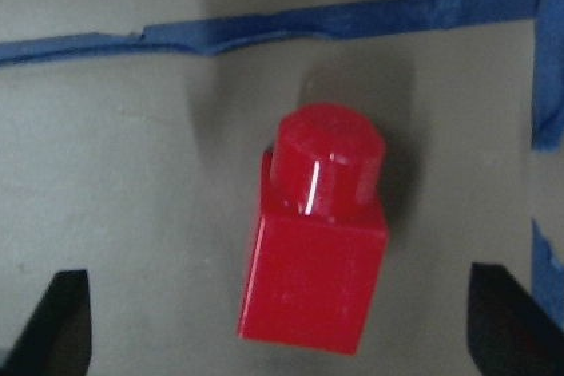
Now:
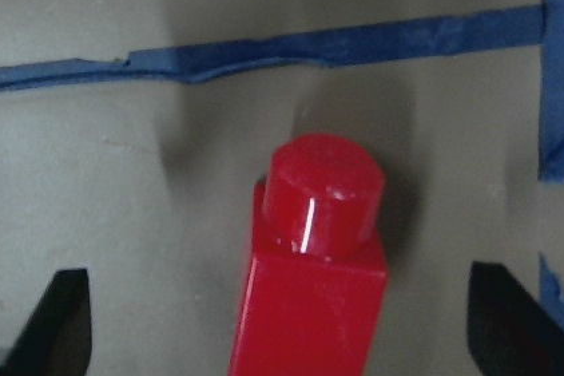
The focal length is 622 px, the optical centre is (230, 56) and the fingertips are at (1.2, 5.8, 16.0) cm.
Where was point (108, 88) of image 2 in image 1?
[124, 61]
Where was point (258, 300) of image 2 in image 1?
[265, 260]
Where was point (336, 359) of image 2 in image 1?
[337, 312]
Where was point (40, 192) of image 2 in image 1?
[60, 160]
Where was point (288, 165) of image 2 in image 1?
[294, 132]
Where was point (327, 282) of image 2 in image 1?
[330, 242]
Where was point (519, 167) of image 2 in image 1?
[513, 136]
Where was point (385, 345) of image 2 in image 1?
[384, 306]
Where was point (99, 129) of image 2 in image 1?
[115, 100]
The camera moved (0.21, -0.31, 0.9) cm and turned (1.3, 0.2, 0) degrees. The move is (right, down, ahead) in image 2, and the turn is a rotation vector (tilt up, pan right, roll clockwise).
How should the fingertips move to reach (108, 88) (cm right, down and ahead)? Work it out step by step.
Match in image 1: (124, 61)
Lens distortion: small
With the camera's turn undone = (124, 61) rotated by (-1.3, -0.2, 0) degrees = (122, 75)
Parallax in x = 122 − 108 = 14 px
Pixels from centre = 122 − 230 = -108 px
Depth = (focal length × move right − pixels from centre × move ahead) ÷ parallax = (622 × 0.21 − (-108) × 0.9) ÷ 14 = (130.62 − (-97.2)) ÷ 14 = 227.82 ÷ 14 = 16.3 cm
Right of the camera = (x − centre x) × depth ÷ focal length = (108 − 230) × 16.3 ÷ 622 = -3.2 cm
Down from the camera = (y − centre y) × depth ÷ focal length = (88 − 56) × 16.3 ÷ 622 = 0.8 cm
From the fingertips = (right, down, depth) − fingertips = (-3.2, 0.8, 16.3) − (1.2, 5.8, 16.0) = (-4.4, -5.0, 0.3) cm
If I closed now, would that point be between the fingertips? no
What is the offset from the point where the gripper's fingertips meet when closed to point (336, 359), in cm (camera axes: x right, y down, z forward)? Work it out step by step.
Match in image 1: (337, 312)
Lens distortion: small
With the camera's turn undone = (337, 312) rotated by (-1.3, -0.2, 0) degrees = (336, 329)
Parallax in y = 329 − 359 = -30 px
Pixels from centre = 329 − 56 = 273 px
Depth = (focal length × move down − pixels from centre × move ahead) ÷ parallax = (622 × (-0.31) − 273 × 0.9) ÷ (-30) = (-192.82 − 245.7) ÷ (-30) = -438.52 ÷ (-30) = 14.6 cm
Right of the camera = (x − centre x) × depth ÷ focal length = (336 − 230) × 14.6 ÷ 622 = 2.5 cm
Down from the camera = (y − centre y) × depth ÷ focal length = (359 − 56) × 14.6 ÷ 622 = 7.1 cm
From the fingertips = (right, down, depth) − fingertips = (2.5, 7.1, 14.6) − (1.2, 5.8, 16.0) = (1.3, 1.3, -1.4) cm
If I closed now, would that point be between the fingertips? maybe
